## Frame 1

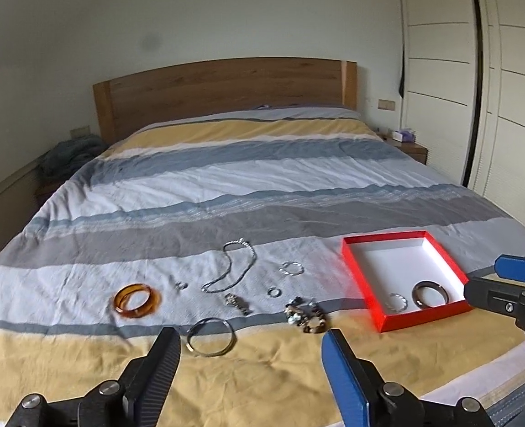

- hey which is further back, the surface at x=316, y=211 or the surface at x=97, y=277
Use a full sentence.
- Of the surface at x=316, y=211 and the surface at x=97, y=277, the one farther from the camera is the surface at x=316, y=211.
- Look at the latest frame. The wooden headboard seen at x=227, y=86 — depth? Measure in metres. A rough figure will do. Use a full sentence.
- In camera coordinates, the wooden headboard seen at x=227, y=86 has a depth of 1.7 metres.
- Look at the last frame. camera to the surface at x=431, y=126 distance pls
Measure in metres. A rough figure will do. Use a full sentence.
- Seen from the camera, the surface at x=431, y=126 lies at a depth of 1.8 metres.
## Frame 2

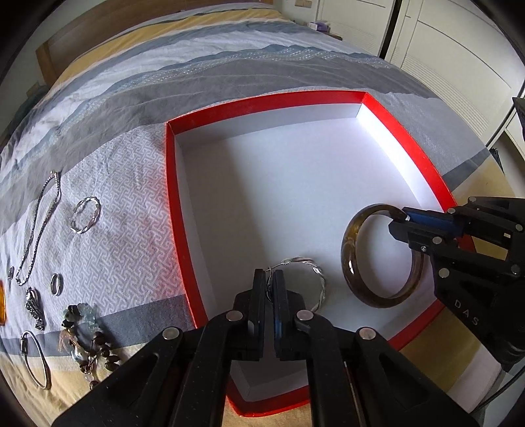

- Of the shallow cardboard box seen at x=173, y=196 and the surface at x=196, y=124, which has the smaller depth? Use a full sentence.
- Between the surface at x=196, y=124 and the shallow cardboard box seen at x=173, y=196, the nearer to the camera turns out to be the shallow cardboard box seen at x=173, y=196.
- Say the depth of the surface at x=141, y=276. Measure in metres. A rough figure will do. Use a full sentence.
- From the viewpoint of this photo, the surface at x=141, y=276 is 0.1 metres away.
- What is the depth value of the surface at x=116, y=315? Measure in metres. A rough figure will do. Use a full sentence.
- The surface at x=116, y=315 has a depth from the camera of 0.1 metres.
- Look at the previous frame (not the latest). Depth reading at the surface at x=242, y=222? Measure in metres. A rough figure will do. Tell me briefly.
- The surface at x=242, y=222 sits 0.6 metres from the camera.
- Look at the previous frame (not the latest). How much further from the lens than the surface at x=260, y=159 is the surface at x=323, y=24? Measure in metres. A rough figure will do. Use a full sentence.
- Relative to the surface at x=260, y=159, the surface at x=323, y=24 is further back by 0.6 metres.
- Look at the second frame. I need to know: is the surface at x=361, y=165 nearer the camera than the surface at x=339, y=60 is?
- yes
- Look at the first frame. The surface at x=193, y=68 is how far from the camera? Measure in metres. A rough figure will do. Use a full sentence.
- In camera coordinates, the surface at x=193, y=68 has a depth of 1.7 metres.
